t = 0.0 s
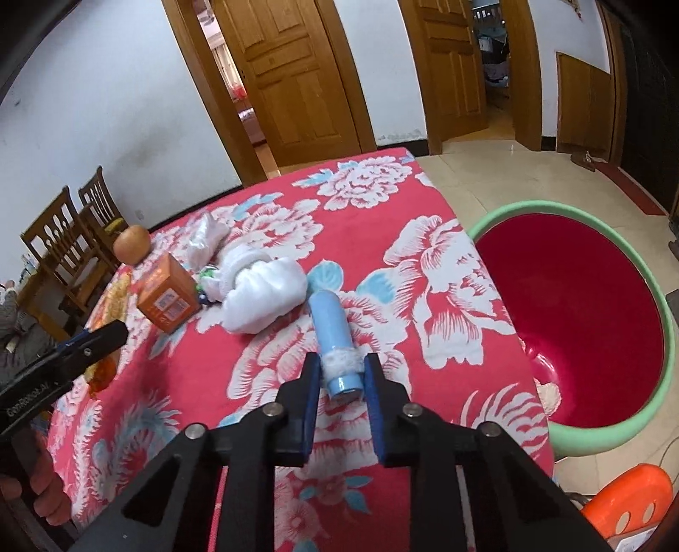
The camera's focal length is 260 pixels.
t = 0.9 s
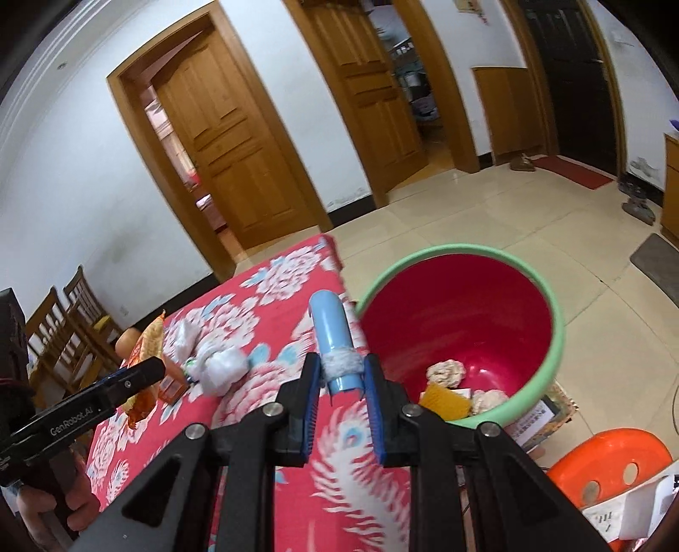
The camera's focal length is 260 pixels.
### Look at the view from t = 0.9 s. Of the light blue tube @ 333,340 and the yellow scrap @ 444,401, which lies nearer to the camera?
The light blue tube.

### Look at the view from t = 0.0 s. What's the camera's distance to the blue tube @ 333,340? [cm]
Approx. 12.6 centimeters.

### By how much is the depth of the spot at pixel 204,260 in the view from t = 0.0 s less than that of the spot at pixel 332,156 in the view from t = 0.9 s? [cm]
134.4 centimeters.

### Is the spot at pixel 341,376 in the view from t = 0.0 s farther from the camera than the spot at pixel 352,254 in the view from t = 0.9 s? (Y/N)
N.

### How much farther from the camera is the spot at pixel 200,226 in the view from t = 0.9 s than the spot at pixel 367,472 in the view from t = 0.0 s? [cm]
164.5 centimeters.

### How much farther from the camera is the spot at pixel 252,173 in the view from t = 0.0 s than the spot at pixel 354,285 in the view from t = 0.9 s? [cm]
43.0 centimeters.

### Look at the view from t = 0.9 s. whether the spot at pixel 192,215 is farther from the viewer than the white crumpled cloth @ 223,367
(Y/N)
Y.

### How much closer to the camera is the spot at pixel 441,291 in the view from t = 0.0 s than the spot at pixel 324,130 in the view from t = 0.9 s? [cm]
131.1 centimeters.

